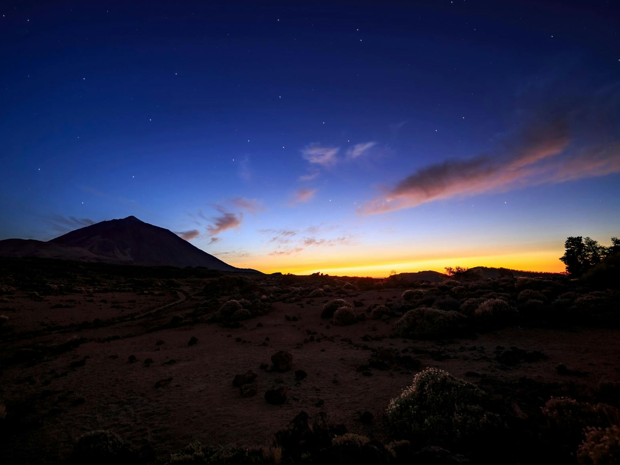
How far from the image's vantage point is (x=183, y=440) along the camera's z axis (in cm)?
635

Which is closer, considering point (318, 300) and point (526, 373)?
point (526, 373)

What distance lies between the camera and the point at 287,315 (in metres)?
21.3

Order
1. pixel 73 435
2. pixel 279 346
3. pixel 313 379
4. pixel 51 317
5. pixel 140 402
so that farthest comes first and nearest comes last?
pixel 51 317, pixel 279 346, pixel 313 379, pixel 140 402, pixel 73 435

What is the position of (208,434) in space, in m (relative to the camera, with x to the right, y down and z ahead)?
(-2.39, 4.73, 6.57)

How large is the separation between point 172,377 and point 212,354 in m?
2.84

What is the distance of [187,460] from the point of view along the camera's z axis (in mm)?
4711

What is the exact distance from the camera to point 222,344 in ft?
48.5

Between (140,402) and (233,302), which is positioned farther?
(233,302)

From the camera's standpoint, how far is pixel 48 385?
9.41 m

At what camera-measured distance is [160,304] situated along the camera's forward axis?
30891mm

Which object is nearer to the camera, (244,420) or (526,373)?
(244,420)

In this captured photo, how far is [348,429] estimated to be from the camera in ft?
22.1

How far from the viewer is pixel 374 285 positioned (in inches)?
1465

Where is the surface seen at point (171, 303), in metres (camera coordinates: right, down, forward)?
(-15.84, 8.36, 31.31)

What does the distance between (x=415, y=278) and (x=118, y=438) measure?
149 feet

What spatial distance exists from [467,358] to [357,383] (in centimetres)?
443

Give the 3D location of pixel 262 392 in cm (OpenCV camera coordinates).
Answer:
(-152, 508, 900)

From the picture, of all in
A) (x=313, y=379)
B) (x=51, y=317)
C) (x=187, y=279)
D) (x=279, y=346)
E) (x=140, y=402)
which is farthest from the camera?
(x=187, y=279)

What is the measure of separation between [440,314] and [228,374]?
33.3 ft

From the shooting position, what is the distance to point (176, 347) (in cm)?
1445

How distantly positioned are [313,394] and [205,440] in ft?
11.3

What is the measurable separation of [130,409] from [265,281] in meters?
50.6
